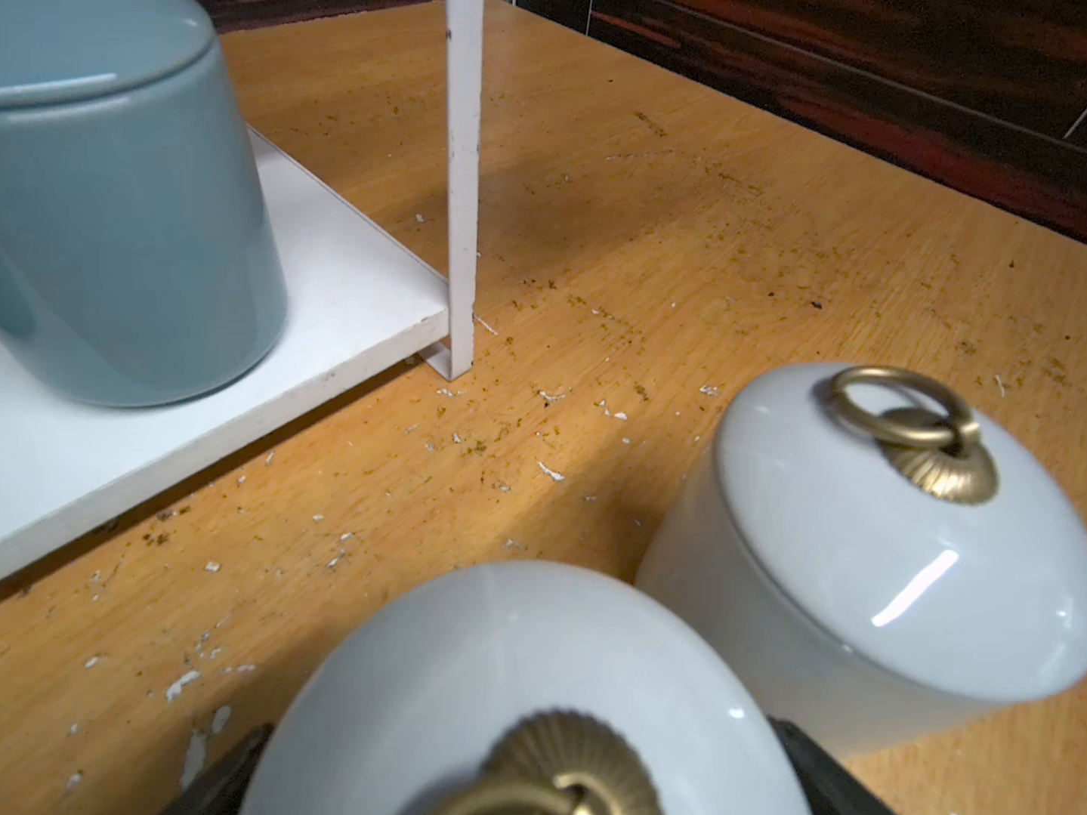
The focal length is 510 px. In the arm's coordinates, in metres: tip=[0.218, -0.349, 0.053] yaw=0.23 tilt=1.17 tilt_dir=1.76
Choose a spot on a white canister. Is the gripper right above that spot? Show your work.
White canister: at (884, 574)
Going straight down, the gripper lands at: (491, 793)
Offset right in the picture ≈ 0.059 m
Offset up in the picture ≈ 0.019 m
Picture right, in the arm's axes = (cos(yaw), sin(yaw)) = (cos(0.23), sin(0.23)) = (0.974, 0.228)
Picture up, in the arm's axes = (-sin(yaw), cos(yaw)) = (-0.228, 0.974)
Move = offset right × picture right + offset up × picture up = 0.059 × (0.974, 0.228) + 0.019 × (-0.228, 0.974) = (0.053, 0.032) m
Target = tip + move = (0.218, -0.349) + (0.053, 0.032) = (0.271, -0.317) m
Distance to move = √(0.053² + 0.032²) = 0.062 m
Lined up (within 0.02 m)? 0.062 ≥ 0.02, so no
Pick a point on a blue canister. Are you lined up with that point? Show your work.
Blue canister: at (43, 134)
Going straight down, the gripper lands at: (491, 793)
Offset right in the picture ≈ -0.092 m
Offset up in the picture ≈ 0.078 m
Picture right, in the arm's axes = (cos(yaw), sin(yaw)) = (cos(0.23), sin(0.23)) = (0.974, 0.228)
Picture up, in the arm's axes = (-sin(yaw), cos(yaw)) = (-0.228, 0.974)
Move = offset right × picture right + offset up × picture up = -0.092 × (0.974, 0.228) + 0.078 × (-0.228, 0.974) = (-0.107, 0.055) m
Target = tip + move = (0.218, -0.349) + (-0.107, 0.055) = (0.111, -0.294) m
Distance to move = √((-0.107)² + 0.055²) = 0.120 m
Lined up (within 0.02 m)? 0.120 ≥ 0.02, so no
